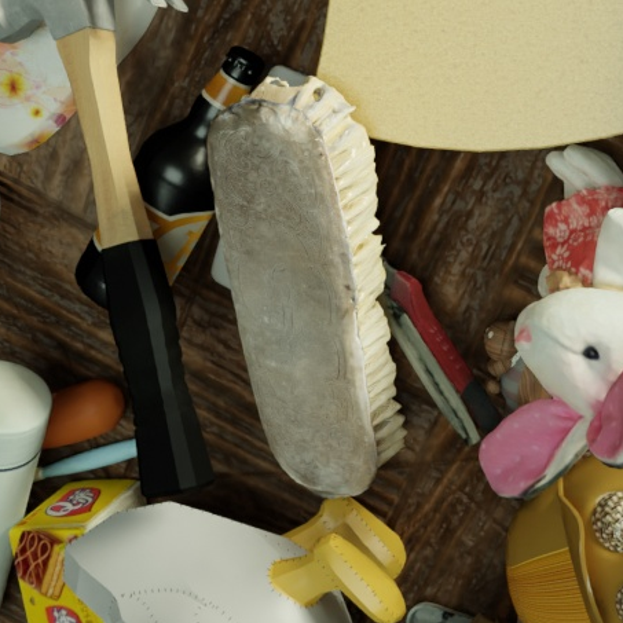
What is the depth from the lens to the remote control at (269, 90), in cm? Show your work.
Opposite edges: (293, 68), (211, 278)
Actual size parallel to the image plane ≈ 14.1 cm
Size in the image = √((293 - 211)² + (278 - 68)²) = 225 px
Focal length ≈ 1260 px
Depth = focal length × actual size / size in the image = 1260 × 14.1 / 225 = 79.0 cm
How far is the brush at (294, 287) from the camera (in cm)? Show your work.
Opposite edges: (278, 77), (323, 497)
Actual size parallel to the image plane ≈ 24.5 cm
Size in the image = √((323 - 278)² + (497 - 77)²) = 422 px
Depth = focal length × actual size / size in the image = 1260 × 24.5 / 422 = 73.2 cm
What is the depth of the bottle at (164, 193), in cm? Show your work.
Opposite edges: (247, 48), (104, 308)
Actual size parallel to the image plane ≈ 18.4 cm
Size in the image = √((247 - 104)² + (308 - 48)²) = 297 px
Depth = focal length × actual size / size in the image = 1260 × 18.4 / 297 = 78.1 cm
